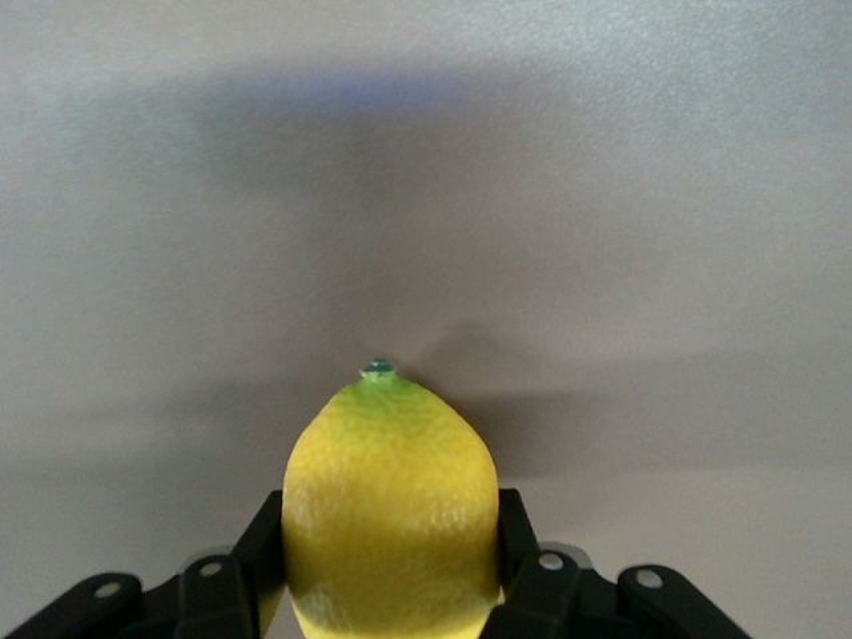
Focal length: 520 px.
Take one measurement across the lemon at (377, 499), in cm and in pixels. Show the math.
True size ≈ 5.3 cm
Opposite edges: (284, 499), (497, 499)
Size in the image = 497 - 284 = 213 px
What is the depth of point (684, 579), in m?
0.105
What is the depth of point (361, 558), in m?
0.113
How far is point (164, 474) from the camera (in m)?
0.189
